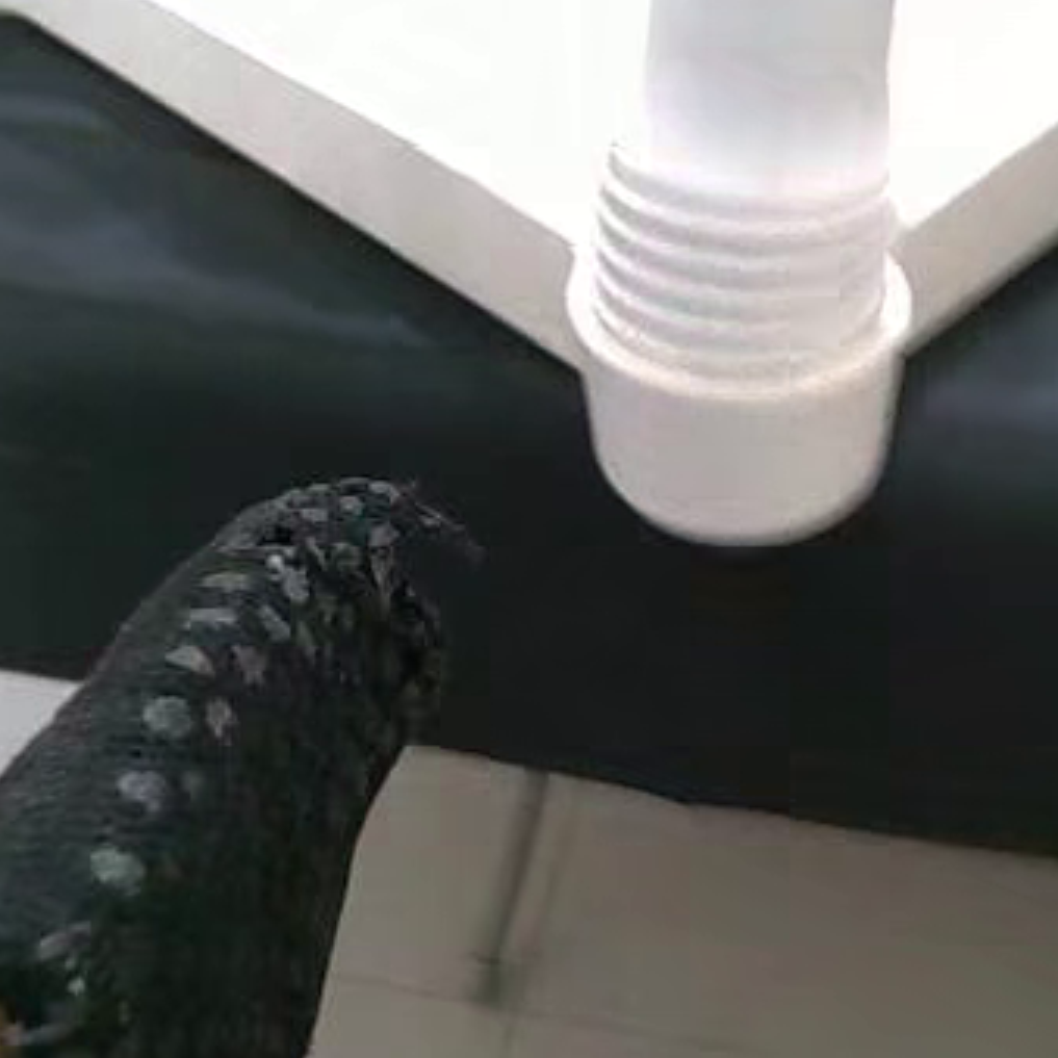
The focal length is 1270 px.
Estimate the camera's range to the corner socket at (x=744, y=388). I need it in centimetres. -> 20.0 centimetres
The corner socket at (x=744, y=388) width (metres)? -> 0.053 metres
